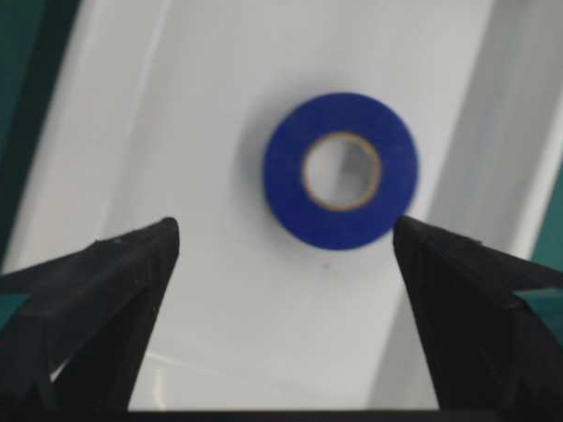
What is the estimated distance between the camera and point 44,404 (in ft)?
0.31

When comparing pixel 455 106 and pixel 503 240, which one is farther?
pixel 455 106

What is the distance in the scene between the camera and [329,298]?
30.2 centimetres

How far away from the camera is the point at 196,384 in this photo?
12.03 inches

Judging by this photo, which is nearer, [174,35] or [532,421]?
[532,421]

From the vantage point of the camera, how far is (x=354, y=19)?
0.30 metres

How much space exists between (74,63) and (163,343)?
14.5cm

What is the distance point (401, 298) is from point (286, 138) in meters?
0.10

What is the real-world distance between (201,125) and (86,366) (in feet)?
0.62

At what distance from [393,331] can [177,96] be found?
16.3 cm

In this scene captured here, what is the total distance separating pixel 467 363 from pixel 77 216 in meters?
0.22

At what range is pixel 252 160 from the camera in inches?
11.87

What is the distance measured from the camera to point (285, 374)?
11.96 inches

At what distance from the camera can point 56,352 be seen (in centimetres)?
9.6

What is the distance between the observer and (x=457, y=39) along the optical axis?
0.30 metres

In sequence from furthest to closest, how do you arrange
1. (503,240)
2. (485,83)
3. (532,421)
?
(485,83)
(503,240)
(532,421)

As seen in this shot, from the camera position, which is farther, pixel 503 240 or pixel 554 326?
pixel 503 240

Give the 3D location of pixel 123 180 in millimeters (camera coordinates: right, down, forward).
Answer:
(-81, -16, 304)

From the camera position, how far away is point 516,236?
0.852ft

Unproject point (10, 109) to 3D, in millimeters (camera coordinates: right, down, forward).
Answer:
(-139, -52, 302)

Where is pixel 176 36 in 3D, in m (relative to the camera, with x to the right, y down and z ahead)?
(-0.054, -0.089, 0.301)

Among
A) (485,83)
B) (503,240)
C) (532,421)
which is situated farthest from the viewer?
(485,83)

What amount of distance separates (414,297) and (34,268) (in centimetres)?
8.8
